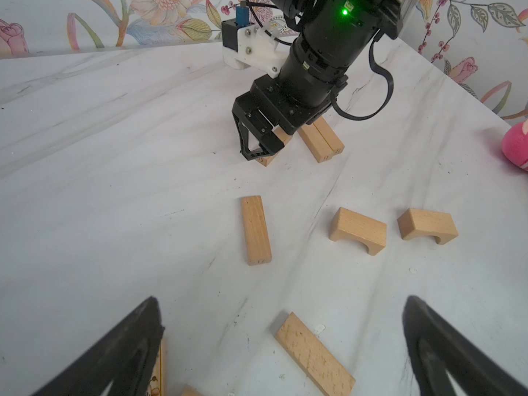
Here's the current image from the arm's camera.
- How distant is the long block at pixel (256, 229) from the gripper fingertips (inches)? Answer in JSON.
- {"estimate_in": 7.6}
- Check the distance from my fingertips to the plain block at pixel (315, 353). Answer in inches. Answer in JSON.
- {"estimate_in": 6.7}
